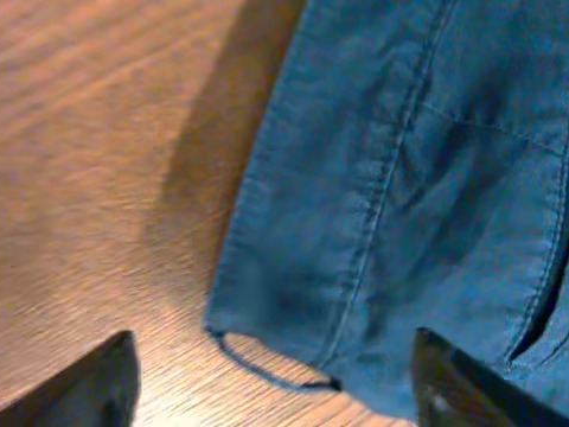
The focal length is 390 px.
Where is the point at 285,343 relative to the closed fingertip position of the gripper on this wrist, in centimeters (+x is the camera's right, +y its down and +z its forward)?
(0.3, 1.4, 4.6)

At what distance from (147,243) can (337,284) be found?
0.07 metres

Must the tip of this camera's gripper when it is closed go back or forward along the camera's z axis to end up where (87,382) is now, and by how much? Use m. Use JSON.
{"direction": "back", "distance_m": 0.025}

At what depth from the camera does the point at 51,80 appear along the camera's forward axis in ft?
0.40

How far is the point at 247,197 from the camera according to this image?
133 millimetres

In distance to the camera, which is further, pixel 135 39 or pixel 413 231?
pixel 413 231

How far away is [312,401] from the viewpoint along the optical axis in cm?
14.9

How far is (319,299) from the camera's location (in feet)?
0.46

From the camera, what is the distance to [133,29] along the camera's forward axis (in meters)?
0.12

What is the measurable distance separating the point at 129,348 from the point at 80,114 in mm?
78

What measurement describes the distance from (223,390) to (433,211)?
0.10 metres

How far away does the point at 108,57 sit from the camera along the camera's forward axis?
0.12 metres

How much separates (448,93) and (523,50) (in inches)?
1.24

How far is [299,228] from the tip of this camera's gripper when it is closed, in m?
0.05

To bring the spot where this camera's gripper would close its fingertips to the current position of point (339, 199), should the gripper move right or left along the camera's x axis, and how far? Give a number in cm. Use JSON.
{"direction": "right", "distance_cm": 2.2}

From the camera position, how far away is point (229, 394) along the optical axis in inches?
5.67

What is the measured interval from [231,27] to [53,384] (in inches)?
4.38

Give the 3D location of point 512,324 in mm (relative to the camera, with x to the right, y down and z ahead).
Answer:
(90, 44, 153)

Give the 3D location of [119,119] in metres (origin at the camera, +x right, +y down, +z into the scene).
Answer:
(-0.055, -0.031, 0.125)

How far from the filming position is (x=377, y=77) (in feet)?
0.44

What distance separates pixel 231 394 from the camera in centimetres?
14.4

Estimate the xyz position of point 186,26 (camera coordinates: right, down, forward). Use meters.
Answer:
(-0.032, -0.061, 0.124)
